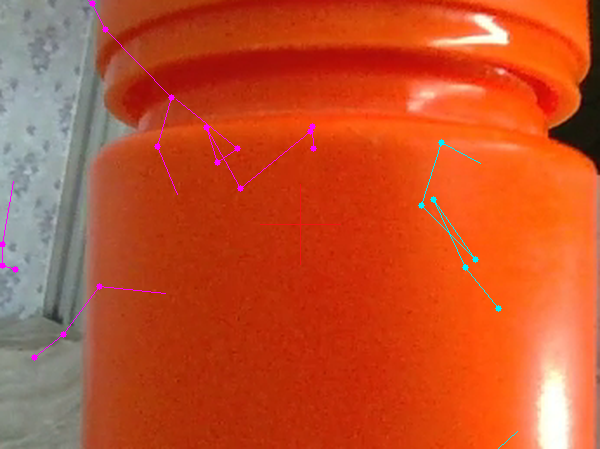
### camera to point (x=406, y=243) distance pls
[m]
0.051 meters

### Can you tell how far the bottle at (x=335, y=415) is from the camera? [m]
0.051 meters

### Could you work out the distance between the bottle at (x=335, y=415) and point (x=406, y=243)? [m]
0.014 meters

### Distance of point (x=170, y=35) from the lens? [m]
0.059 meters

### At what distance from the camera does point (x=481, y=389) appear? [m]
0.052 meters

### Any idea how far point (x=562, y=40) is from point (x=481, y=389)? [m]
0.032 meters

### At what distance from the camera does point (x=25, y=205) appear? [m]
0.736 meters

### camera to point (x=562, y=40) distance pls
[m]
0.062 meters

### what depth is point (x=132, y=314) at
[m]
0.056 meters

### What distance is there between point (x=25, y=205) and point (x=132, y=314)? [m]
0.736 meters

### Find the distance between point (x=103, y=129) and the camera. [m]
0.772 meters

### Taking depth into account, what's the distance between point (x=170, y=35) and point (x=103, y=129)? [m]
0.749 meters

